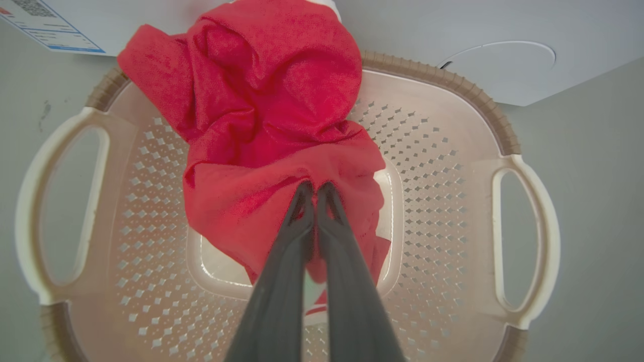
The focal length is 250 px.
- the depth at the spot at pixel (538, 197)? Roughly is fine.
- 16 centimeters
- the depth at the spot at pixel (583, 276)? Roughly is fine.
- 34 centimeters
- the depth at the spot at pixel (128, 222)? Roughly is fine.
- 19 centimeters
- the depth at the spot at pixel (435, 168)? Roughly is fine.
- 26 centimeters
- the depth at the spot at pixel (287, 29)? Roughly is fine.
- 15 centimeters
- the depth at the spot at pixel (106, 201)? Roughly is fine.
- 17 centimeters
